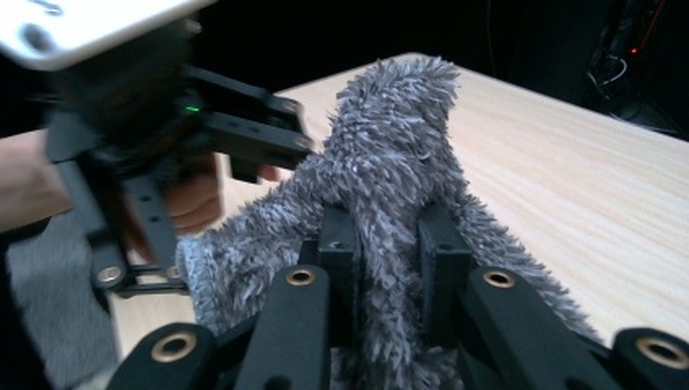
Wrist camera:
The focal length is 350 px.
Q: Is the spot at pixel (171, 182) further away from the camera than the spot at pixel (109, 43)? Answer yes or no.
A: Yes
Q: Can you tell me whether the spot at pixel (454, 265) or the spot at pixel (447, 163) is closer to the camera?
A: spot at pixel (454, 265)
Q: Give me the range from the camera to the spot at pixel (135, 150). Answer in centimetres. Number only.
A: 14.5
